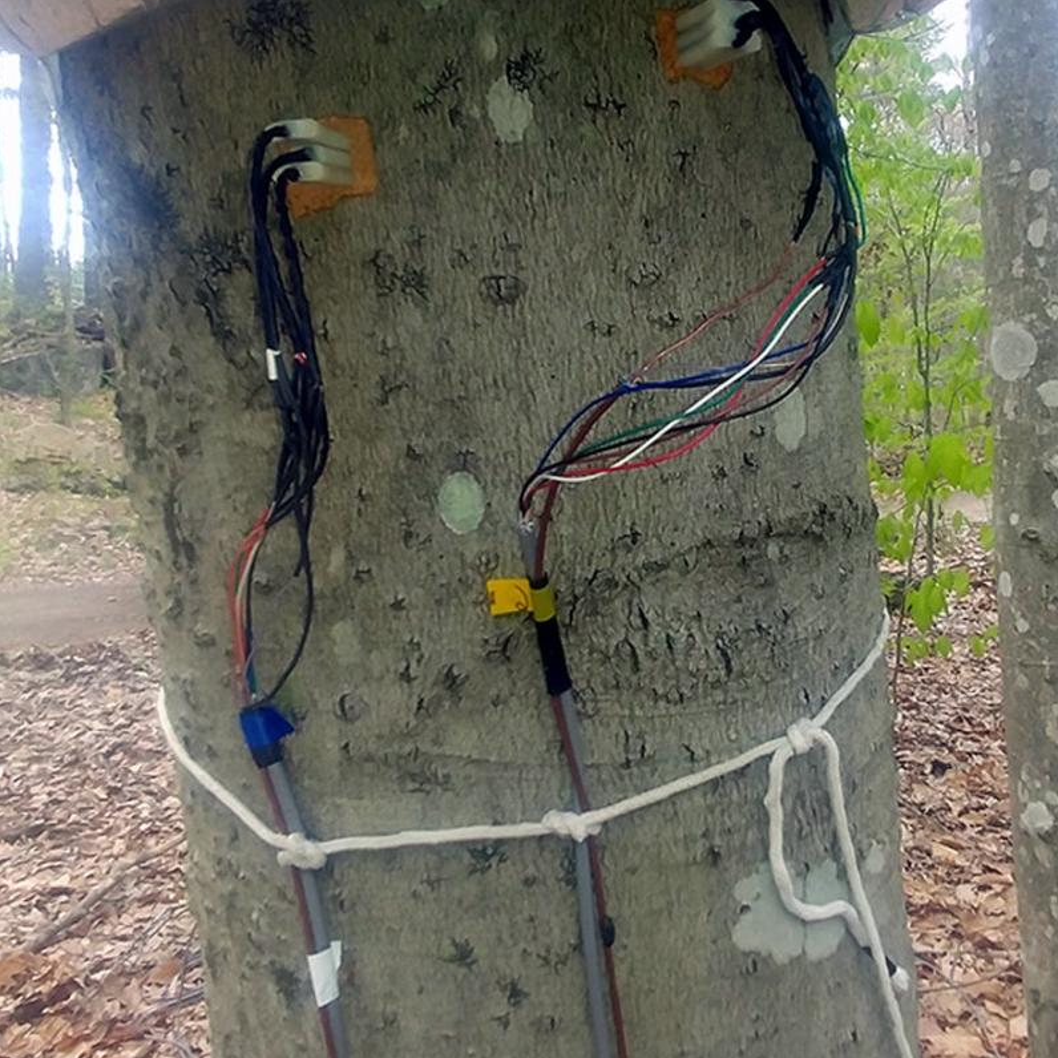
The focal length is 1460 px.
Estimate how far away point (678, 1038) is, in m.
0.58
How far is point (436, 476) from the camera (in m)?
0.55
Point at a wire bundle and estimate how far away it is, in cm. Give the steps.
Location: (770, 343)
Endpoints: (540, 540), (842, 133)
Apparent size = √((842 - 540)² + (540 - 133)²) = 507 px
Physical size ≈ 20.0 cm
Depth = focal length · physical size / apparent size = 1460 · 20.0 / 507 = 57.6 cm
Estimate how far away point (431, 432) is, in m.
0.55
